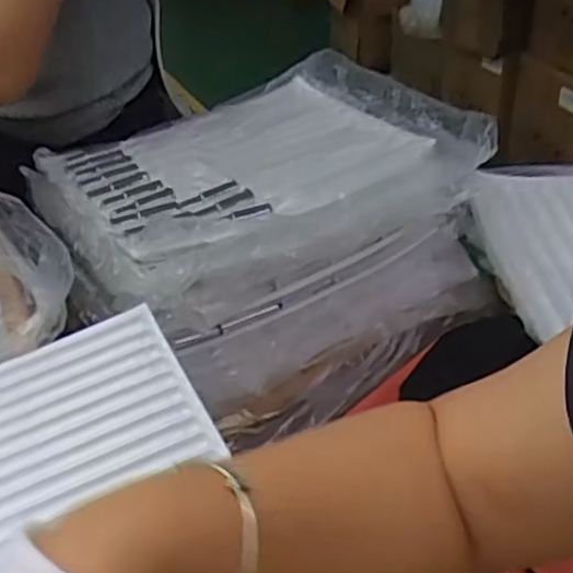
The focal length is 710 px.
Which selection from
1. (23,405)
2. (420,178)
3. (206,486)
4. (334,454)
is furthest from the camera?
(420,178)

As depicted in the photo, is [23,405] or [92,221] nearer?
[23,405]

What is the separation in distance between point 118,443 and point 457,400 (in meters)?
0.25

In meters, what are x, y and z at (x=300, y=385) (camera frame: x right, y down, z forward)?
(0.016, 0.120, 0.853)

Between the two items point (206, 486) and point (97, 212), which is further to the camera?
point (97, 212)

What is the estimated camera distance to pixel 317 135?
97.2 centimetres

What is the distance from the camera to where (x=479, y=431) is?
0.33 meters

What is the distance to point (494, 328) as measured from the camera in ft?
2.64

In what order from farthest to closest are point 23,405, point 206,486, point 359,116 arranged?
point 359,116
point 23,405
point 206,486

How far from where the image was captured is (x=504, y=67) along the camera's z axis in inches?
79.88

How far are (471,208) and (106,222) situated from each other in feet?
1.67

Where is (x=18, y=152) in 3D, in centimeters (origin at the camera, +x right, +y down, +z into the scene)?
(-42.1, -20.9, 112.1)

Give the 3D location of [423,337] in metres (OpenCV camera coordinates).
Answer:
(0.177, 0.067, 0.922)

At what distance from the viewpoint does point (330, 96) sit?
3.531ft

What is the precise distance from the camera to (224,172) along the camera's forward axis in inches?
34.57

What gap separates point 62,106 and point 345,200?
1.390 ft

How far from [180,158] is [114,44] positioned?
0.691 feet

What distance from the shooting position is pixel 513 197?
1.07m

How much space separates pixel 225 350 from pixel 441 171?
0.35 meters

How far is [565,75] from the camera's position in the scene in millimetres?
1892

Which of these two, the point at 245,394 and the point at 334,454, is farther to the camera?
the point at 245,394

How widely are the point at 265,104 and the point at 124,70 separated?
0.689ft

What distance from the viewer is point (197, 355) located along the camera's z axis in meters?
0.78
